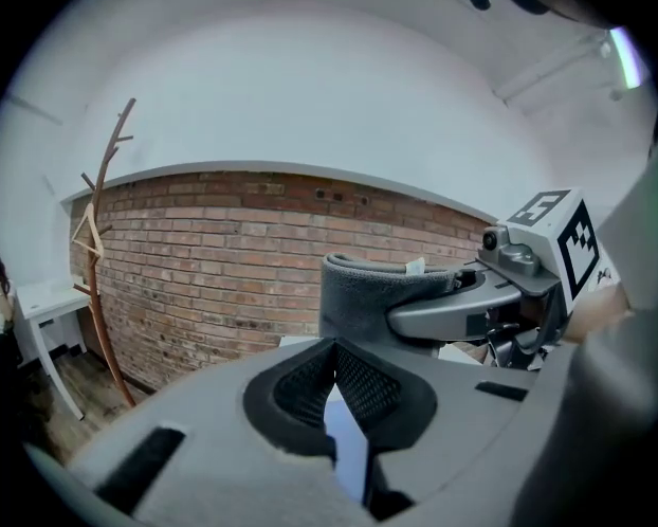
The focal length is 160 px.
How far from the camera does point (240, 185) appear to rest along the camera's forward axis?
596 millimetres

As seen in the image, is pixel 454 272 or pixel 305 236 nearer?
pixel 454 272

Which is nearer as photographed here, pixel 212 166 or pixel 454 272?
pixel 454 272

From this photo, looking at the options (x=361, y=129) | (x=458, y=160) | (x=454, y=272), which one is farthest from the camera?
(x=458, y=160)

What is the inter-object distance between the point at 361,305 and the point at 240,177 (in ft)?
2.440

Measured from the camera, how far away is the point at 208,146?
16.93 inches

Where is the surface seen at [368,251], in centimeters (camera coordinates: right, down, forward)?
(17.7, -5.4, 70.0)

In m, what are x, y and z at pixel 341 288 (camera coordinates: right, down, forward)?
(0.009, 0.019, 0.120)

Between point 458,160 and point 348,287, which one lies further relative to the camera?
point 458,160

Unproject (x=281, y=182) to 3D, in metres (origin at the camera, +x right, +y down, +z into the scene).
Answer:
(-0.200, -0.342, 0.619)

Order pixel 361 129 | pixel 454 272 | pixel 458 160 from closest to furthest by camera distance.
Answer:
pixel 454 272, pixel 361 129, pixel 458 160

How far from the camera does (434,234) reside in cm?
73.9

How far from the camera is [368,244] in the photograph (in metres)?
0.697

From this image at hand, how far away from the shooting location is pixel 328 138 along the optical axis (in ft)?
1.573

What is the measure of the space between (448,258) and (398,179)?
55.0 cm

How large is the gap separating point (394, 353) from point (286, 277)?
24.46 inches

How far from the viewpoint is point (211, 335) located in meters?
0.639

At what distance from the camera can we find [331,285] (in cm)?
12.4

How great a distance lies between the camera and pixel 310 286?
0.679 metres

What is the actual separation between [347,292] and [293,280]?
57.5cm

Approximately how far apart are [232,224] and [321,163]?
1.443 ft

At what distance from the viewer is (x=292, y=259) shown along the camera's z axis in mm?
659

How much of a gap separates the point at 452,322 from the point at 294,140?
2.099 feet
